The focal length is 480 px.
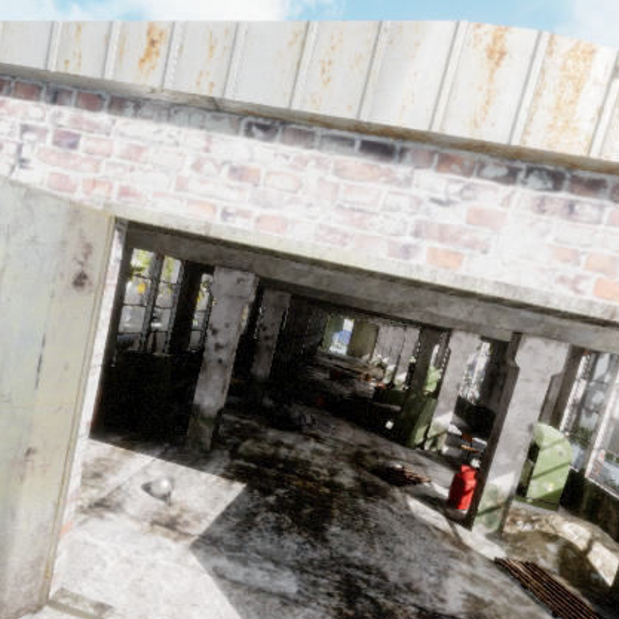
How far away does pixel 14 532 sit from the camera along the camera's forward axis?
372cm

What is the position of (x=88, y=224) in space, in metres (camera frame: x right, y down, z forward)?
(-1.88, -0.70, 3.96)

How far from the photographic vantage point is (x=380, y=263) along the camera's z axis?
13.2ft

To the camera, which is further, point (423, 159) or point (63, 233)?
point (423, 159)

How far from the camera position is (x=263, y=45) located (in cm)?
392

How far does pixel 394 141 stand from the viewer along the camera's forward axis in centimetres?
407

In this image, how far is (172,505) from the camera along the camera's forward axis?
7001 mm

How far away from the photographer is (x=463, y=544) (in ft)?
27.9

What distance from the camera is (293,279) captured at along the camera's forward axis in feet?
31.9

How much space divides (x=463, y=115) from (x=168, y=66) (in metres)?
2.32

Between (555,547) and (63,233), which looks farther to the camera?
(555,547)

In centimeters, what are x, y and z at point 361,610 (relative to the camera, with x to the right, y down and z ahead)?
(64, 374, 556)

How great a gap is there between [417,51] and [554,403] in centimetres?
1372

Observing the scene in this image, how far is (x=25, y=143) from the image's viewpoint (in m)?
4.32

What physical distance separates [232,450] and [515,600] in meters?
6.05

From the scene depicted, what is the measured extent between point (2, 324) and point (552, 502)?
1301cm

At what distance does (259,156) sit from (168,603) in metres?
4.63

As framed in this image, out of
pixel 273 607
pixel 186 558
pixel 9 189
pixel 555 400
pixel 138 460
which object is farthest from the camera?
pixel 555 400

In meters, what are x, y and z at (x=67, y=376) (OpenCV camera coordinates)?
(-2.16, 0.60, 3.99)

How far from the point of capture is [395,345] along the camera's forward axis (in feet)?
109

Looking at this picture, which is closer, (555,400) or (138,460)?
(138,460)

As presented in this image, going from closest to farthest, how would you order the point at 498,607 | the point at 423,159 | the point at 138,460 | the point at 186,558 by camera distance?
the point at 423,159
the point at 186,558
the point at 498,607
the point at 138,460

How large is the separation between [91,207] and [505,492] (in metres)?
8.78
